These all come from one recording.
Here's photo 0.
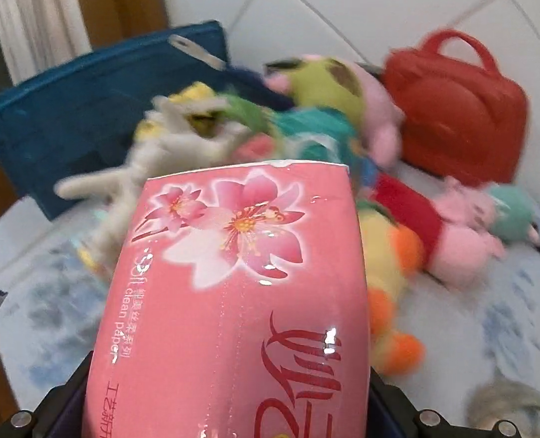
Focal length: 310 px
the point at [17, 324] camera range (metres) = 0.323
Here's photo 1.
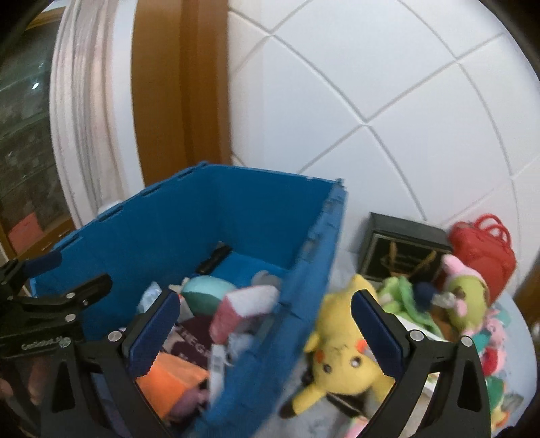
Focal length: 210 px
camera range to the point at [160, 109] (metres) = 0.584
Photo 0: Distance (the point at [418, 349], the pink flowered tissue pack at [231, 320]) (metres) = 0.214
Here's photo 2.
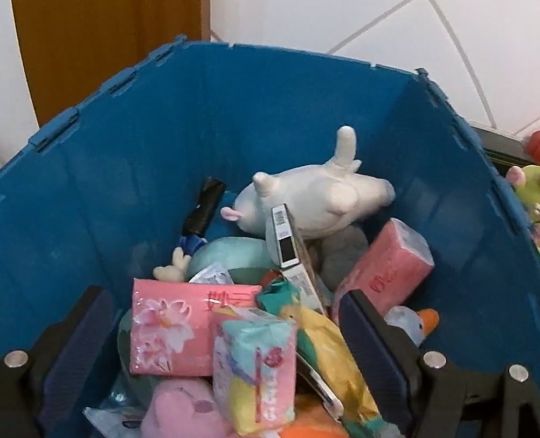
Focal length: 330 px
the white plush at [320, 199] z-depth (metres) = 0.359
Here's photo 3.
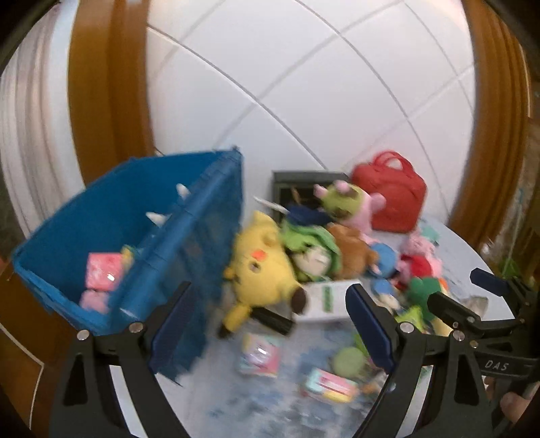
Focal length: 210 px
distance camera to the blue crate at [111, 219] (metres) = 0.501
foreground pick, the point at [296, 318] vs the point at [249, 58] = point at [296, 318]
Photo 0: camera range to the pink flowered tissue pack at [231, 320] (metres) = 0.080
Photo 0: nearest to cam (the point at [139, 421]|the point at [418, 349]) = point at [139, 421]
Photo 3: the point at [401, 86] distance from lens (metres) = 0.537
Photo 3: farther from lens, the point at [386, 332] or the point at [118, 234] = point at [118, 234]
